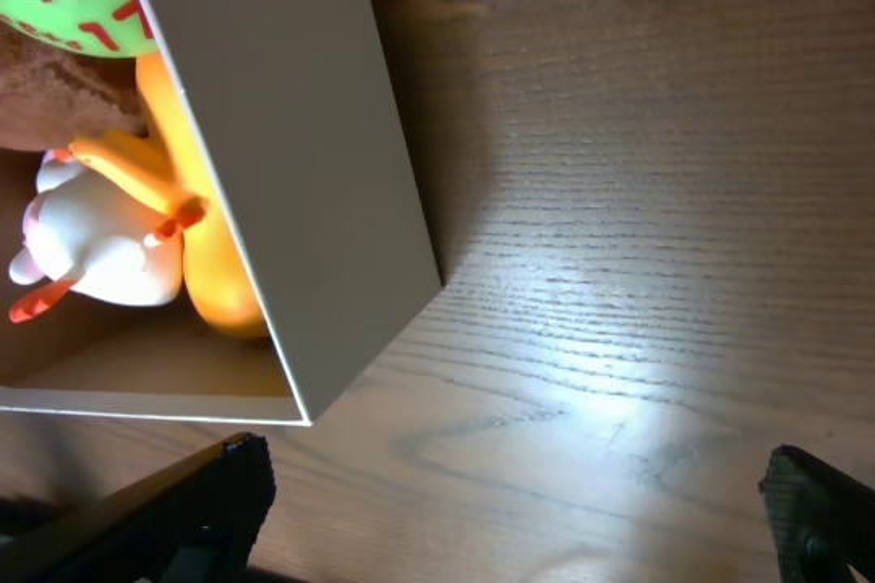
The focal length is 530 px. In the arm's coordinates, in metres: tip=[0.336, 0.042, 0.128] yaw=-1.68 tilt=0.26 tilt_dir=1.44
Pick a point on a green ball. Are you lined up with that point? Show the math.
Green ball: pixel (94, 26)
Spot straight below the gripper: (604, 239)
Offset right in the image ≈ -0.132 m
Offset up in the image ≈ 0.077 m
Image right, in the arm's axes = (cos(yaw), sin(yaw)) = (cos(-1.68), sin(-1.68)) = (-0.109, -0.994)
Image up, in the arm's axes = (-sin(yaw), cos(yaw)) = (0.994, -0.109)
Move = offset right × image right + offset up × image up = -0.132 × (-0.109, -0.994) + 0.077 × (0.994, -0.109) = (0.091, 0.123) m
New position = tip + move = (0.336, 0.042) + (0.091, 0.123) = (0.427, 0.165) m
Distance to move = √(0.091² + 0.123²) = 0.153 m
Lined up (within 0.02 m)? 0.153 ≥ 0.02, so no
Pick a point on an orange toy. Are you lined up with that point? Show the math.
Orange toy: pixel (156, 169)
Spot straight below the gripper: (604, 239)
Offset right in the image ≈ -0.154 m
Offset up in the image ≈ 0.033 m
Image right, in the arm's axes = (cos(yaw), sin(yaw)) = (cos(-1.68), sin(-1.68)) = (-0.109, -0.994)
Image up, in the arm's axes = (-sin(yaw), cos(yaw)) = (0.994, -0.109)
Move = offset right × image right + offset up × image up = -0.154 × (-0.109, -0.994) + 0.033 × (0.994, -0.109) = (0.050, 0.149) m
New position = tip + move = (0.336, 0.042) + (0.050, 0.149) = (0.386, 0.191) m
Distance to move = √(0.050² + 0.149²) = 0.157 m
Lined up (within 0.02 m)? 0.157 ≥ 0.02, so no
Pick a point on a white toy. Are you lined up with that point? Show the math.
White toy: pixel (88, 224)
Spot straight below the gripper: (604, 239)
Offset right in the image ≈ -0.179 m
Offset up in the image ≈ 0.014 m
Image right, in the arm's axes = (cos(yaw), sin(yaw)) = (cos(-1.68), sin(-1.68)) = (-0.109, -0.994)
Image up, in the arm's axes = (-sin(yaw), cos(yaw)) = (0.994, -0.109)
Move = offset right × image right + offset up × image up = -0.179 × (-0.109, -0.994) + 0.014 × (0.994, -0.109) = (0.033, 0.176) m
New position = tip + move = (0.336, 0.042) + (0.033, 0.176) = (0.369, 0.218) m
Distance to move = √(0.033² + 0.176²) = 0.179 m
Lined up (within 0.02 m)? 0.179 ≥ 0.02, so no
